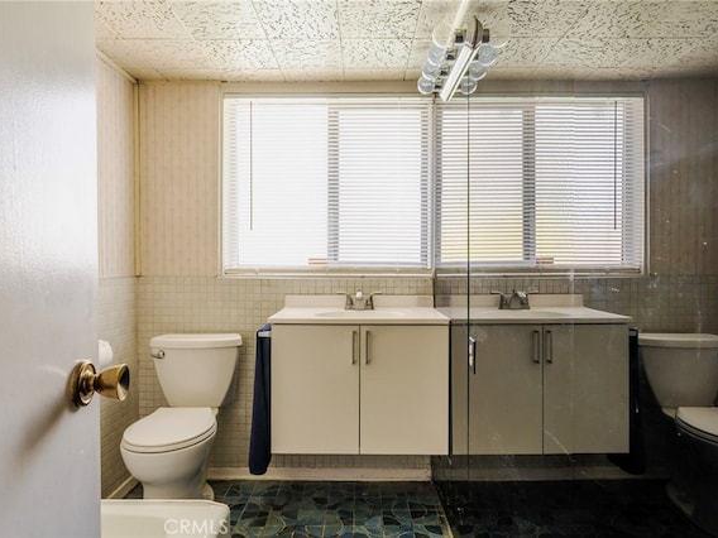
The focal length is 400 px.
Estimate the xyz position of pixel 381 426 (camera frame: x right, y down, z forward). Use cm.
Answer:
(10, 71, 180)

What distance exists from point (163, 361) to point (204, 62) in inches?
60.3

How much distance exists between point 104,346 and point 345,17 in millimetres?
1643

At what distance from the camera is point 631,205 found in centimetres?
70

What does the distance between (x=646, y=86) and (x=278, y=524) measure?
202cm

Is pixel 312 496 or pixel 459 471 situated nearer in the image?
pixel 459 471

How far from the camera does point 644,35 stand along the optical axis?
0.68 meters

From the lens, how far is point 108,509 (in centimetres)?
123

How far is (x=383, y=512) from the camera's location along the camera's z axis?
6.16ft

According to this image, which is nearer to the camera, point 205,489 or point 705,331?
point 705,331

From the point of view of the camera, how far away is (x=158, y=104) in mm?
2202

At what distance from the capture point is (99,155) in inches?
74.4

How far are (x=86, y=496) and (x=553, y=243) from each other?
3.60ft

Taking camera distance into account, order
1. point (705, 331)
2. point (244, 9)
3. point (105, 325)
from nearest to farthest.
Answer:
point (705, 331)
point (244, 9)
point (105, 325)

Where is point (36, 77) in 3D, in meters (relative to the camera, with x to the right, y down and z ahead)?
(-0.40, -0.24, 0.49)

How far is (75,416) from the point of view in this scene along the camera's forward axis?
0.57 m

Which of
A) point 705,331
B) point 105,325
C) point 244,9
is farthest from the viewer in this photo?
point 105,325

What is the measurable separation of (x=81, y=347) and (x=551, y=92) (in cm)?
115

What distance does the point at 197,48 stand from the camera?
1875 mm

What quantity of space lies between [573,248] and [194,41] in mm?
1824

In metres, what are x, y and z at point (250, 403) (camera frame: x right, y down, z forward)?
(-0.60, 0.75, 2.20)

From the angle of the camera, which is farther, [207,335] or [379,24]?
[207,335]

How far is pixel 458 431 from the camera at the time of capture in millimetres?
1704
